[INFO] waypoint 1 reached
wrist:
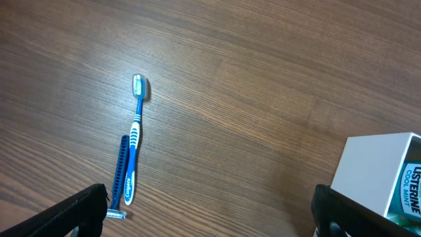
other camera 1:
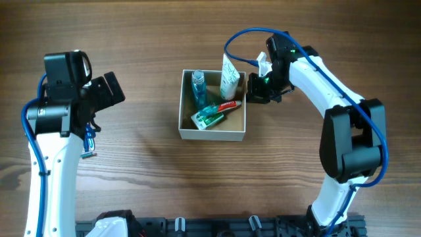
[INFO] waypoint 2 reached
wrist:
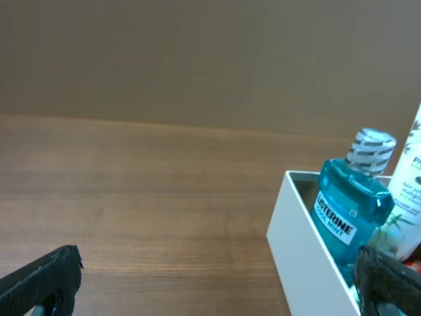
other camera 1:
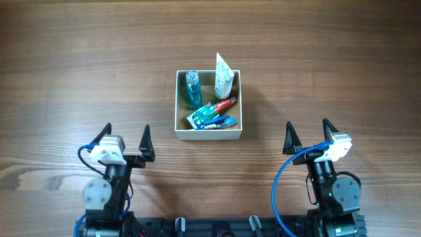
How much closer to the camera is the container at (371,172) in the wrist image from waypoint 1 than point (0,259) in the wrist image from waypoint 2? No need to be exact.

4 cm

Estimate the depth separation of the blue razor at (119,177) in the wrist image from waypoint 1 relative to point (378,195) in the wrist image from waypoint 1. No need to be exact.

7 cm

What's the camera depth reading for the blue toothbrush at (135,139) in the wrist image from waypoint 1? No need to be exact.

31 cm

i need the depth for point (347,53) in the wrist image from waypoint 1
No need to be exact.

36 cm

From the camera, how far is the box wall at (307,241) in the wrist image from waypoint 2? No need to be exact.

25 cm

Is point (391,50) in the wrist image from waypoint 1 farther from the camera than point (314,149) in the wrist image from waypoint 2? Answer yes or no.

no

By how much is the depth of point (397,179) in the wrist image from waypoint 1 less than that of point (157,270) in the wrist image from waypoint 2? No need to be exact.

7 cm

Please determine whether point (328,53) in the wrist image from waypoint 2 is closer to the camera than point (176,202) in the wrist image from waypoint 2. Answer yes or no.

no

